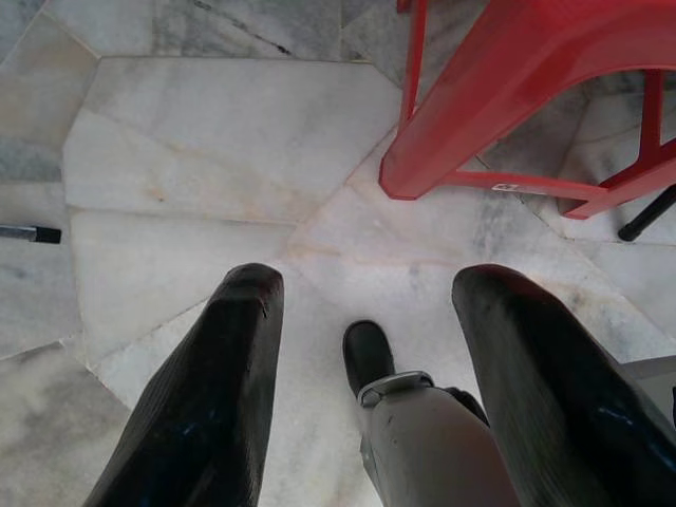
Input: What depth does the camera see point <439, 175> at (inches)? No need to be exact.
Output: 21in.
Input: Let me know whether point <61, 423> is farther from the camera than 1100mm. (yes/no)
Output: No.
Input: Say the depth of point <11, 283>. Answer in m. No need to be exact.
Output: 0.64m.
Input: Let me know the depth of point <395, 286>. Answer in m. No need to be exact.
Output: 0.65m.
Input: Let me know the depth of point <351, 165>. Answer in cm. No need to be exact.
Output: 66cm.
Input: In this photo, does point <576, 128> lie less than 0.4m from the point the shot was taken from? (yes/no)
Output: No.
